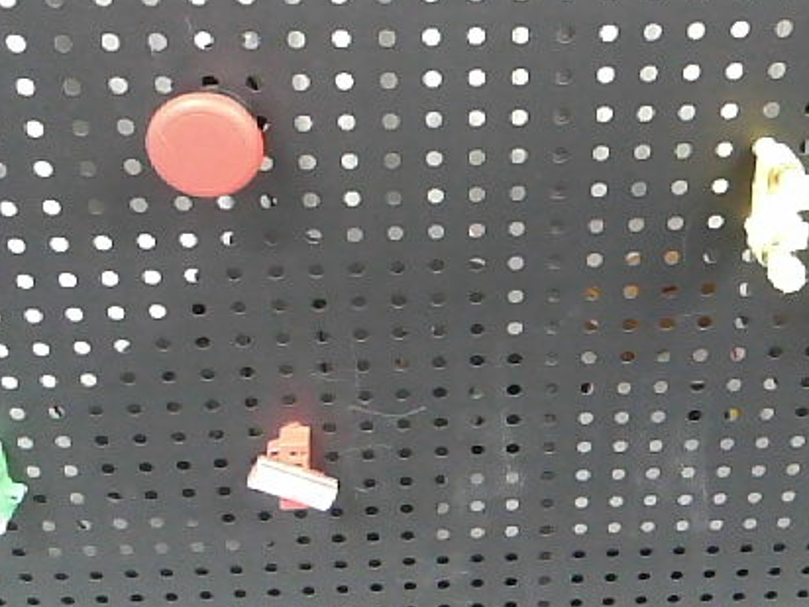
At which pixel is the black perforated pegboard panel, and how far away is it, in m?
(511, 30), 0.342 m
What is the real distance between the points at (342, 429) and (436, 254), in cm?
9.4
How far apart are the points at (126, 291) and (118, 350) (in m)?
0.028
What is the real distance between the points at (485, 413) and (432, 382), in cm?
2.9
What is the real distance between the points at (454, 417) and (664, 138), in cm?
15.2
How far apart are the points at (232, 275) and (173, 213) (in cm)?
3.4
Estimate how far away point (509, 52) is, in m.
0.346
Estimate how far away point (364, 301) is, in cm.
38.9
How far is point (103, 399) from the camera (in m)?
0.401
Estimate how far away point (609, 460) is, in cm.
43.2
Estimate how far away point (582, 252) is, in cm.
38.4
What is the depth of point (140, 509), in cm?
43.0
